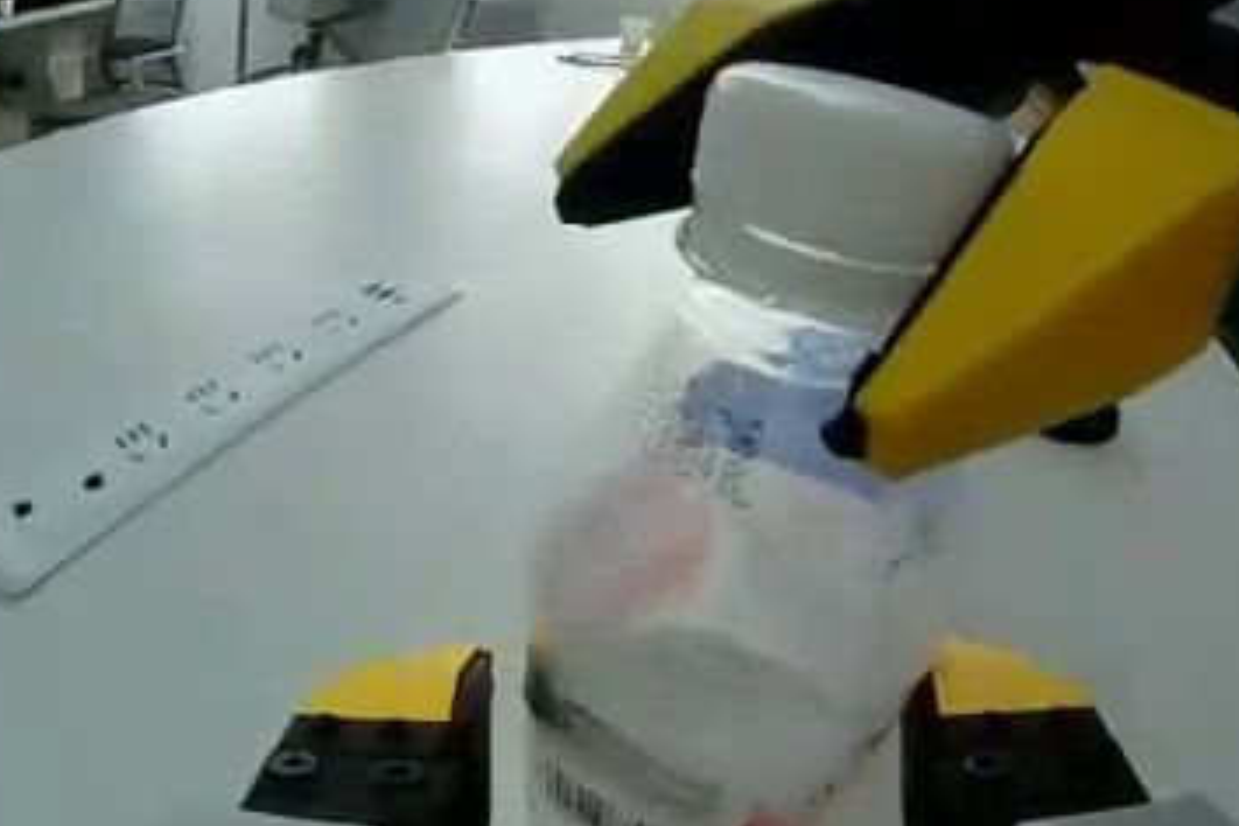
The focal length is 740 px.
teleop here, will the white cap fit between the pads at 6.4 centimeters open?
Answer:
Yes.
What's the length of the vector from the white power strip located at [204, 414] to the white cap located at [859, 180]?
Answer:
29.8 centimeters.
